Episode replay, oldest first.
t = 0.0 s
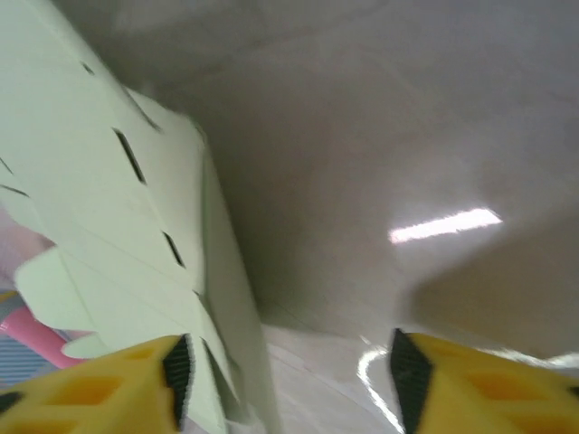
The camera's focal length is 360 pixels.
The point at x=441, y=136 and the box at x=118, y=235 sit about 6.2 in from each other.
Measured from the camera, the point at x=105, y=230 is 7.1 in away.
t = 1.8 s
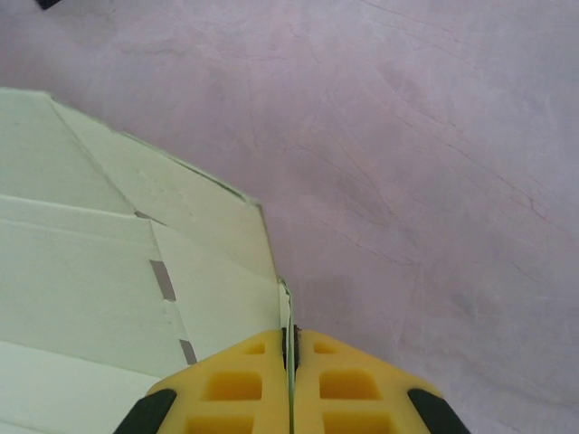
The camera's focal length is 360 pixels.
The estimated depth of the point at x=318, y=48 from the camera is 8.1 in.
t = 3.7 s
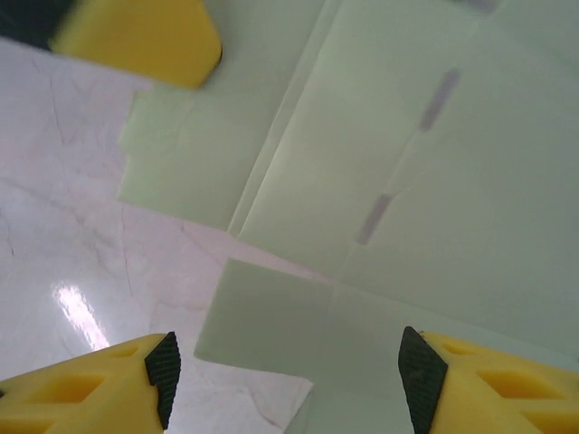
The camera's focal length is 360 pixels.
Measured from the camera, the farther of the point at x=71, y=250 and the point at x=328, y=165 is the point at x=71, y=250.
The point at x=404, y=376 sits 3.6 in from the camera.
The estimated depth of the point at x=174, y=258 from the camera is 8.9 in.
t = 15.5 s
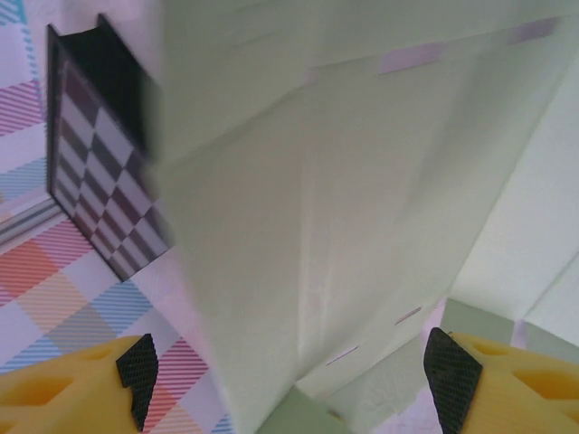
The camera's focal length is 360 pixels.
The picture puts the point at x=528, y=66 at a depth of 4.9 in.
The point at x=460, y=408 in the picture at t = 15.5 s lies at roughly 3.0 in from the camera.
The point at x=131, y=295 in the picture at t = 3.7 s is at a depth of 8.7 in.
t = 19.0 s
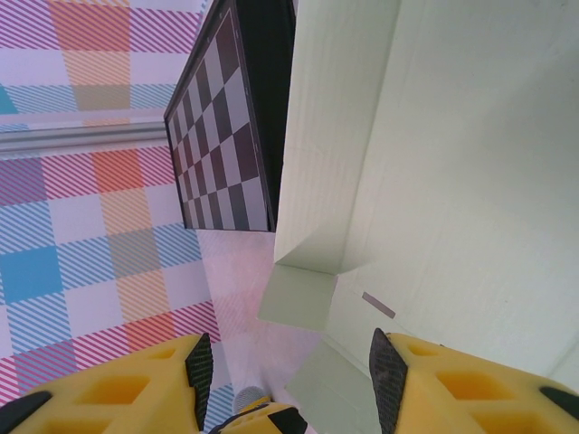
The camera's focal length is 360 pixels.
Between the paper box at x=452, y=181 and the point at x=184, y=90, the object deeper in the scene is the point at x=184, y=90.
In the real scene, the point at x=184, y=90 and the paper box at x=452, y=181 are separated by 13.5 in, point to point.
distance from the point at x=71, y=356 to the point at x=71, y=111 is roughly 17.3 in
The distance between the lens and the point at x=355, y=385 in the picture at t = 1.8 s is 2.8 in.
